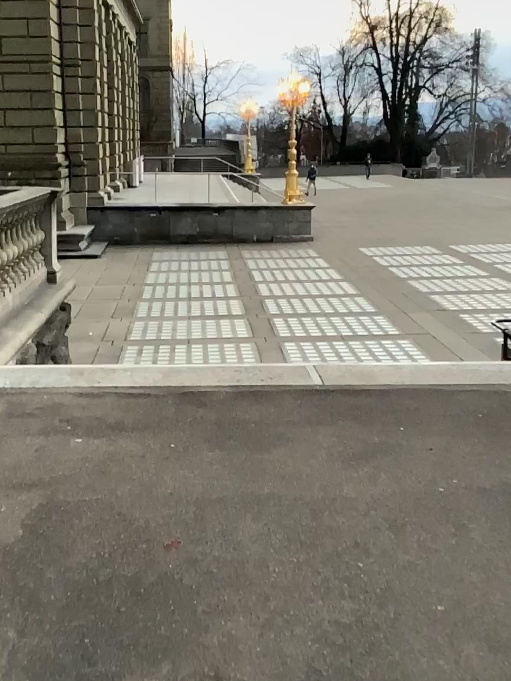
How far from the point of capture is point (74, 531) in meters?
3.86

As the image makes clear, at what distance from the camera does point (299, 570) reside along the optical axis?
11.7ft

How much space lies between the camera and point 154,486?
172 inches

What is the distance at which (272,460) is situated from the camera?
188 inches

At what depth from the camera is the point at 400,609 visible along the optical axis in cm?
329

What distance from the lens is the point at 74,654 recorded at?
2.93m

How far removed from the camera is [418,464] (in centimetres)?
475
